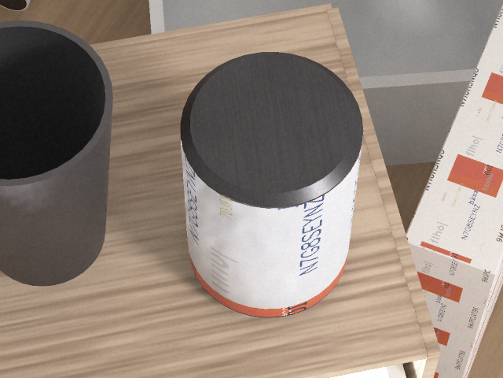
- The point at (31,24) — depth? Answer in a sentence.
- From the look of it, the point at (31,24) is 24.8 inches from the camera.
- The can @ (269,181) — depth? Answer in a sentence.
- From the look of it, the can @ (269,181) is 23.5 inches from the camera.
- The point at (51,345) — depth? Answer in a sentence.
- From the look of it, the point at (51,345) is 26.8 inches from the camera.
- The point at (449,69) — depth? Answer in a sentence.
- From the look of it, the point at (449,69) is 52.1 inches from the camera.
